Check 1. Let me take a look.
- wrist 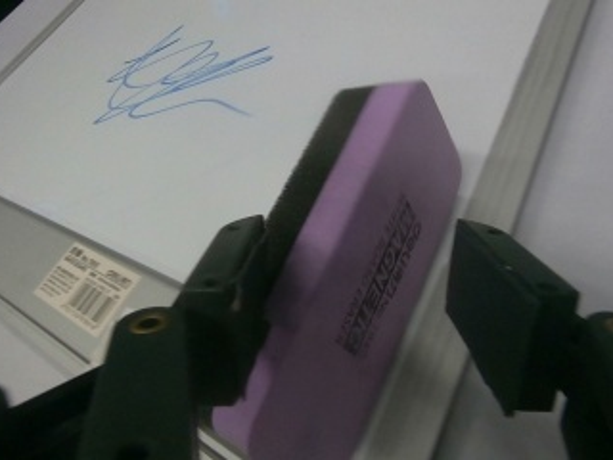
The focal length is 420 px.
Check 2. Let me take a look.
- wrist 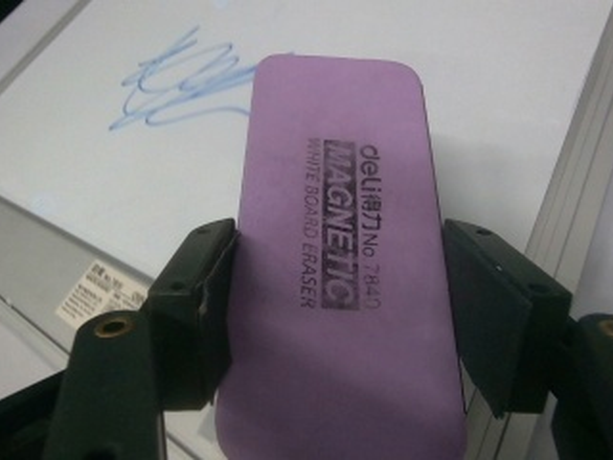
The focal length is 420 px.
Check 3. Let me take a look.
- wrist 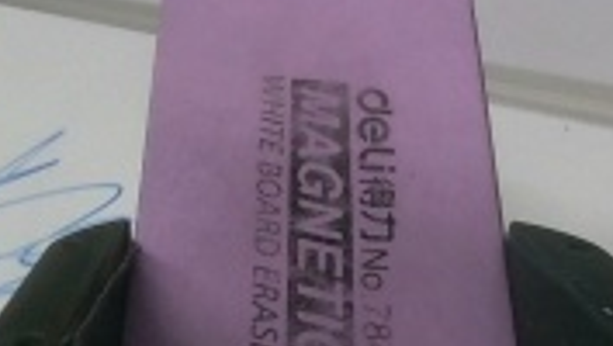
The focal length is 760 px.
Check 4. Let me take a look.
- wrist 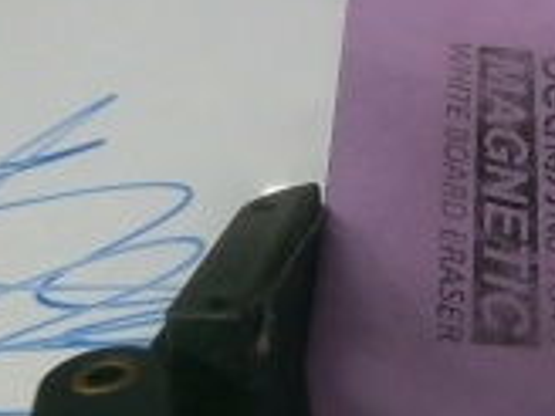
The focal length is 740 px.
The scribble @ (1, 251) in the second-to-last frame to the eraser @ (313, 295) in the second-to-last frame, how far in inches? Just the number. 8.3
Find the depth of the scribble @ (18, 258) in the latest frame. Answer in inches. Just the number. 8.1
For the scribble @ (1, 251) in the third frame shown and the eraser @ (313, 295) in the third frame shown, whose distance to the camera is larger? scribble
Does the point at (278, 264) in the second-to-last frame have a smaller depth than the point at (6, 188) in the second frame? yes
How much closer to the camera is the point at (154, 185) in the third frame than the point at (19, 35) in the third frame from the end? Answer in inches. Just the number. 13.6
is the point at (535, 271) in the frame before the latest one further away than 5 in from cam no
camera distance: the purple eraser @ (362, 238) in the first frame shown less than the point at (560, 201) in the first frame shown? yes
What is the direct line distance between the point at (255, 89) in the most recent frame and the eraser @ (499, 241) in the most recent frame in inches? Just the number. 5.5
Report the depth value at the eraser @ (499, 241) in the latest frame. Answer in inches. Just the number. 3.2
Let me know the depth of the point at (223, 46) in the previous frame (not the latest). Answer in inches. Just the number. 3.8
